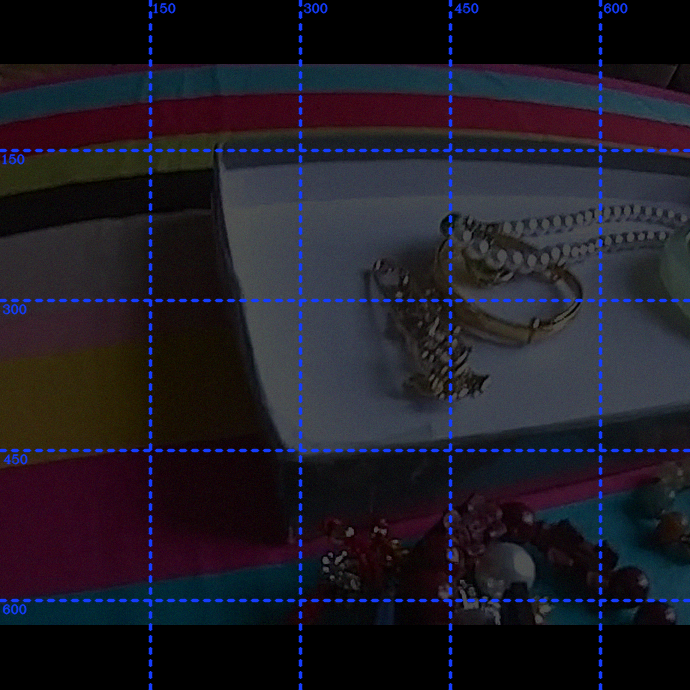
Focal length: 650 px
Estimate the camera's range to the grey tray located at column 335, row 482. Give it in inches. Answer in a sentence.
The camera is 5.7 inches from the grey tray located at column 335, row 482.
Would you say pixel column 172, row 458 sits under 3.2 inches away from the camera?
no
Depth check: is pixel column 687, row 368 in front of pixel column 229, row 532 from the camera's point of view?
no
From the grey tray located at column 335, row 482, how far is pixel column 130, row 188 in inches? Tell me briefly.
Roughly 8.3 inches in a straight line.
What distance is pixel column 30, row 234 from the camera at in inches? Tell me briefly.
About 10.4 inches from the camera.
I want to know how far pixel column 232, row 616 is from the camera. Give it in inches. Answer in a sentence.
That's 5.6 inches.
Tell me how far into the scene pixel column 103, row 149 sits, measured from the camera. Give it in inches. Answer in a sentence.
Its depth is about 13.0 inches.
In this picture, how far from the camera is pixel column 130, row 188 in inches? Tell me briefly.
Looks like 11.7 inches.
